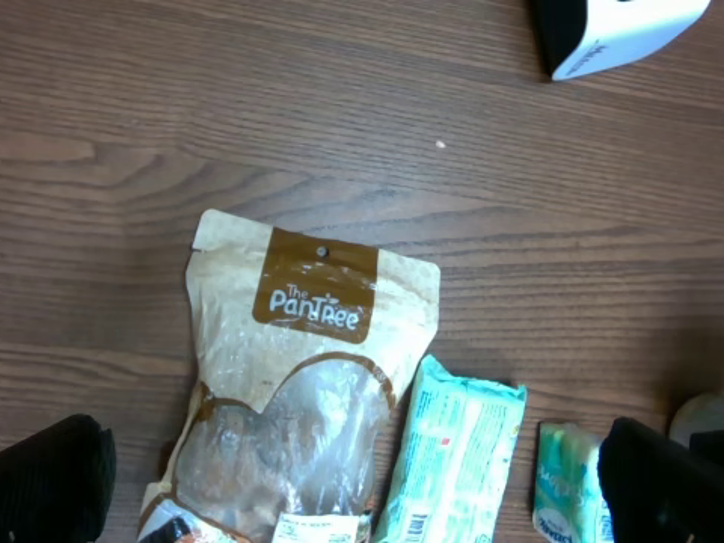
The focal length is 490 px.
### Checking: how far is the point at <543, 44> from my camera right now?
34.2 centimetres

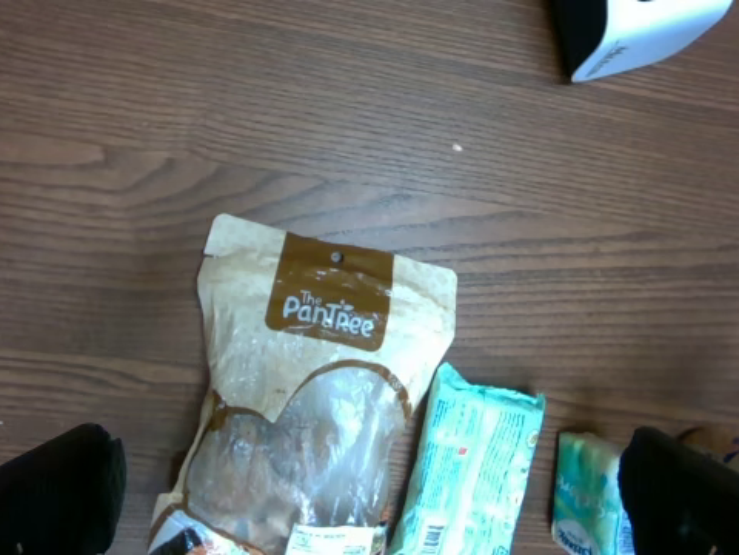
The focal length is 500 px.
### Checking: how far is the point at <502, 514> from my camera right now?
31.4 centimetres

